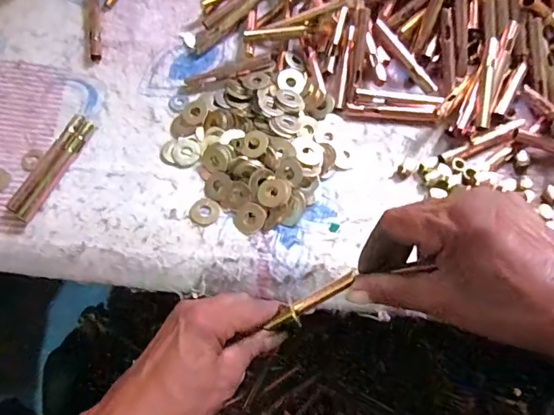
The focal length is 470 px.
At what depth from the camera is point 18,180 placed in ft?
1.313

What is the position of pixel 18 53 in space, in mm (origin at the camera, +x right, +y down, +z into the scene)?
(-252, -150, 448)

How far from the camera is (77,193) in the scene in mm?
397

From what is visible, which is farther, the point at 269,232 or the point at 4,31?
the point at 4,31

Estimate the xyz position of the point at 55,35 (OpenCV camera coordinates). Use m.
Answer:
(-0.219, -0.171, 0.458)

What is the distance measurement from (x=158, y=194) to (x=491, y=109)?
29.8 centimetres

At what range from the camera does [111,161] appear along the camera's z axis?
41.4 cm

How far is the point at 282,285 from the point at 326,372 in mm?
237

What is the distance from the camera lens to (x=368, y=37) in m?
0.452

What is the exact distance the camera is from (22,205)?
38.5cm

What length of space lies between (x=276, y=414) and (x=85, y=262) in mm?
307

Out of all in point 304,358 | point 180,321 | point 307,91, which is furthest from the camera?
point 304,358

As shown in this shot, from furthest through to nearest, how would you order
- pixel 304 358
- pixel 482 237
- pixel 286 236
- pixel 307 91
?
pixel 304 358 > pixel 307 91 > pixel 286 236 > pixel 482 237

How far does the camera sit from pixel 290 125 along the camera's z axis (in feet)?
1.354

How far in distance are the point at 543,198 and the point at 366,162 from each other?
0.148 m

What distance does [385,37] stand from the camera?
452 millimetres

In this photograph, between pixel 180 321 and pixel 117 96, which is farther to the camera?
pixel 117 96

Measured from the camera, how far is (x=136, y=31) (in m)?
0.464

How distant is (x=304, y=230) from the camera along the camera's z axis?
0.394 m

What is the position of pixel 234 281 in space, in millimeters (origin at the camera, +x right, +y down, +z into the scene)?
(-35, 60, 383)

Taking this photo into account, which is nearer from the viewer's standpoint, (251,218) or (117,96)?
(251,218)

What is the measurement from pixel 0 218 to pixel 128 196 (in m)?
0.107

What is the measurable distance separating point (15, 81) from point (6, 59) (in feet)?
0.095
